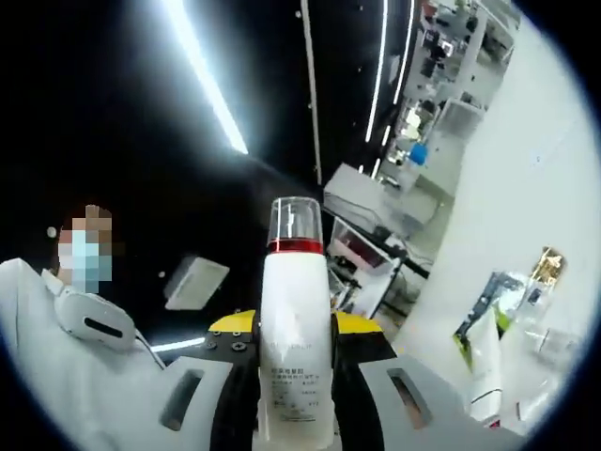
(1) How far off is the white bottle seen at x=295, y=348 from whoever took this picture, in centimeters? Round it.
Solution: about 8cm
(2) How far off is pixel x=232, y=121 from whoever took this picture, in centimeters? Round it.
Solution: about 172cm
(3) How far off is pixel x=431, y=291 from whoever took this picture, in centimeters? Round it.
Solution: about 47cm
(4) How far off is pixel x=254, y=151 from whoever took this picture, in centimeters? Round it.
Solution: about 267cm
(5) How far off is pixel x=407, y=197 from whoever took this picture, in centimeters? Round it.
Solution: about 324cm
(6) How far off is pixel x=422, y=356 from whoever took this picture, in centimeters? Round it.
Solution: about 30cm
